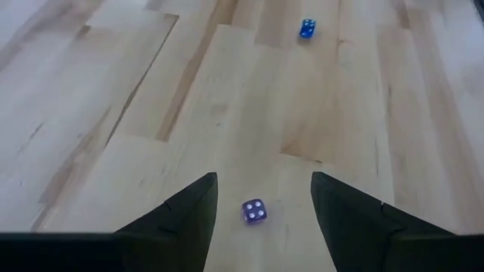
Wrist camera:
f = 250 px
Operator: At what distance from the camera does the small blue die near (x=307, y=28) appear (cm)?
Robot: Somewhere near 26.0 centimetres.
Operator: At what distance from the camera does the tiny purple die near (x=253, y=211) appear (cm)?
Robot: Somewhere near 15.9 centimetres.
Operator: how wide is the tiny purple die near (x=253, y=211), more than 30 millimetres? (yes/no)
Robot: no
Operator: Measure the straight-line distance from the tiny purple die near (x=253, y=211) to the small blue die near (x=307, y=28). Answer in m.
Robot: approx 0.203 metres
